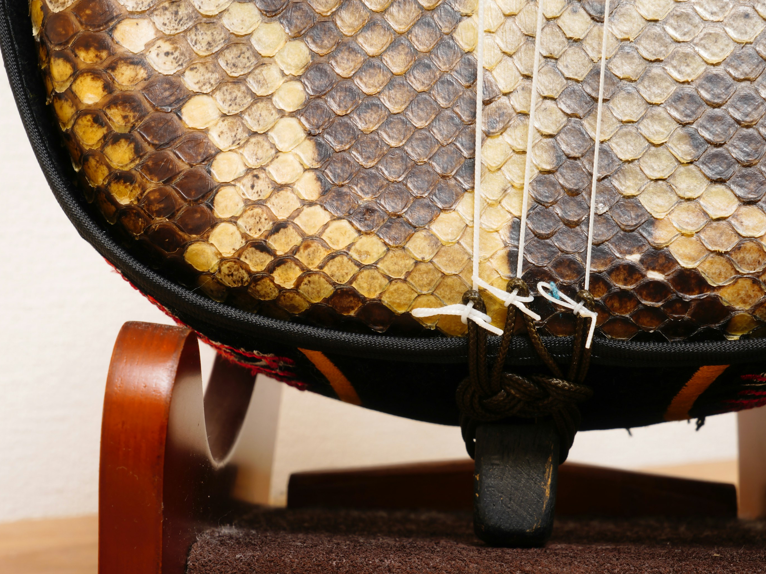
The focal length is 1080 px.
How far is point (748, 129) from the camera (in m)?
0.185
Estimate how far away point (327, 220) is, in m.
0.187
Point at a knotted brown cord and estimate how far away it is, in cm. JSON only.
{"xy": [517, 387], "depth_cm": 19.1}
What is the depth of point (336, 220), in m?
0.187
